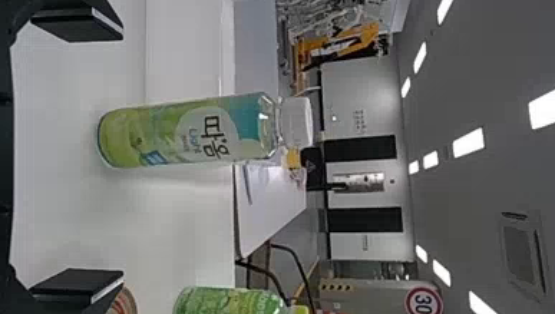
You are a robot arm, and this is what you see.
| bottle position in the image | (188, 132) |
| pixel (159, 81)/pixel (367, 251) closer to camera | pixel (159, 81) |
